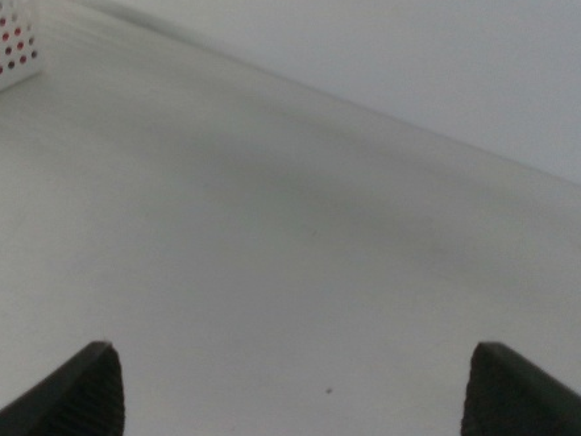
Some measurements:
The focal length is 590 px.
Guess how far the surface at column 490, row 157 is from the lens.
0.632 meters
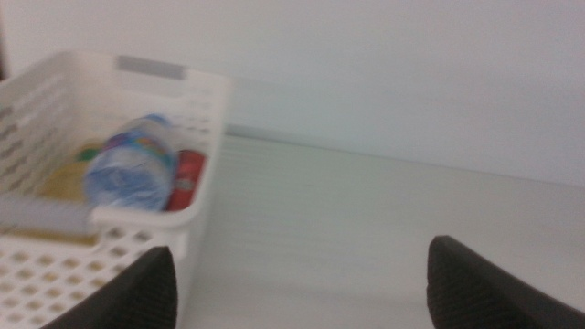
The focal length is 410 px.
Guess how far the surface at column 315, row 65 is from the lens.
0.621 meters
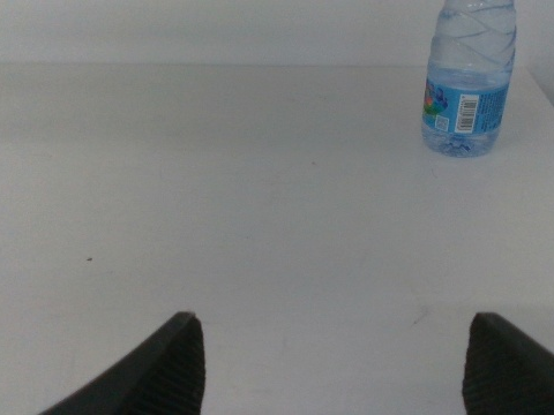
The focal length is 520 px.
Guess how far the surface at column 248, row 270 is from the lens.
0.336 meters
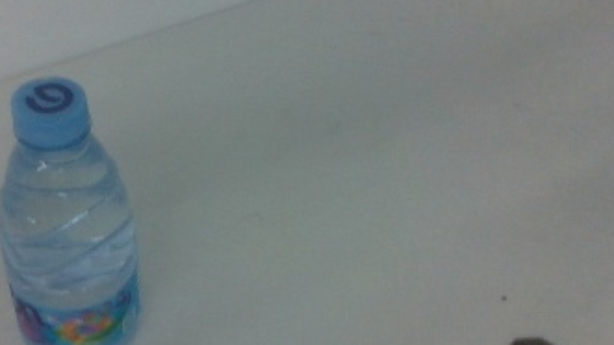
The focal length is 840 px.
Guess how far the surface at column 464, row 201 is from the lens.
0.588 meters
